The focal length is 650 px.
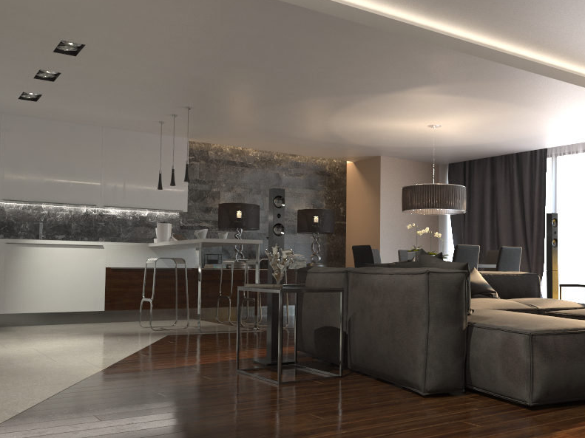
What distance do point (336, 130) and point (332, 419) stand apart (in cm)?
598

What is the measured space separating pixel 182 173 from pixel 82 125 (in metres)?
1.38

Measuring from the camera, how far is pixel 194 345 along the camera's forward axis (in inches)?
233

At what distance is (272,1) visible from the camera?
4540 mm

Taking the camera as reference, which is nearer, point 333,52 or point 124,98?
point 333,52

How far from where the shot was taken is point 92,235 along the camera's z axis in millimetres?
9036

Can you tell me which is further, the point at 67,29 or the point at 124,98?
the point at 124,98

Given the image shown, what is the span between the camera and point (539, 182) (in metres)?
9.56

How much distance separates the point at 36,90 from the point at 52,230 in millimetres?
2238

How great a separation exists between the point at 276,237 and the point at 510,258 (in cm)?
363

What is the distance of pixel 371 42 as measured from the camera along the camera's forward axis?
5.21 metres

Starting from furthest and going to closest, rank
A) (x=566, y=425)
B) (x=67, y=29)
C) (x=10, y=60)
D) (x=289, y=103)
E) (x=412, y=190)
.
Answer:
(x=412, y=190)
(x=289, y=103)
(x=10, y=60)
(x=67, y=29)
(x=566, y=425)

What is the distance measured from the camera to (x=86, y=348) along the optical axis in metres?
5.68

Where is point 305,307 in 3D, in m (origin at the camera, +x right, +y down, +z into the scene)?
(0.10, 0.68, 4.97)

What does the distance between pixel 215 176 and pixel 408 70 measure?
467 cm

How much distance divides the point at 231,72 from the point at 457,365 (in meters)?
3.83

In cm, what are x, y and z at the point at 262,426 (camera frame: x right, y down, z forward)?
(-13, 89, 282)

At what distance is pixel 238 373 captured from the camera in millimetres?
4288

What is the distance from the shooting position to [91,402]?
11.2 feet

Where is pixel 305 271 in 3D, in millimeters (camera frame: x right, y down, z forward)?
(102, 417, 5193)

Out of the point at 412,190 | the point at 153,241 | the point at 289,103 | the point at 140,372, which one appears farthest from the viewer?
the point at 153,241

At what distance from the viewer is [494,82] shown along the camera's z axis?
20.0ft

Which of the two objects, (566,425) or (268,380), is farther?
(268,380)
